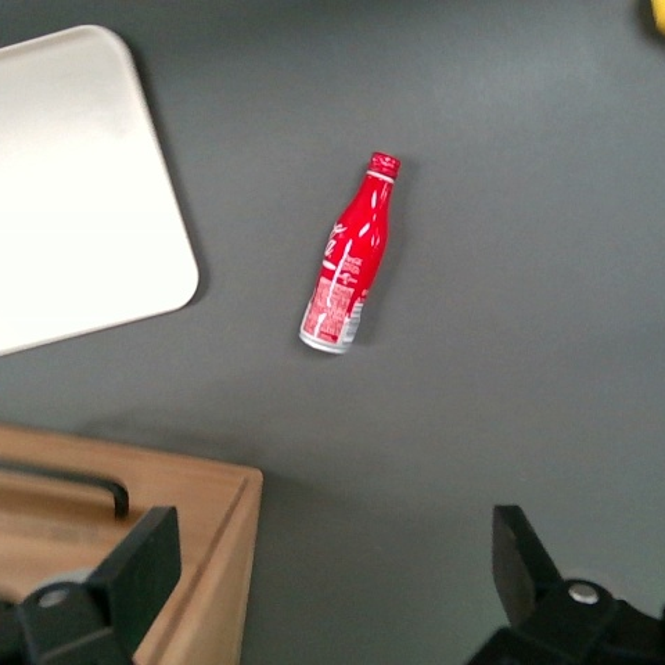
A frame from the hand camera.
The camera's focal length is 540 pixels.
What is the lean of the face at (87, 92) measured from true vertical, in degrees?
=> 90
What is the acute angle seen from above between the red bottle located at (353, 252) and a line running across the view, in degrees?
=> 72
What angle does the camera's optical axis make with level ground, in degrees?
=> 77
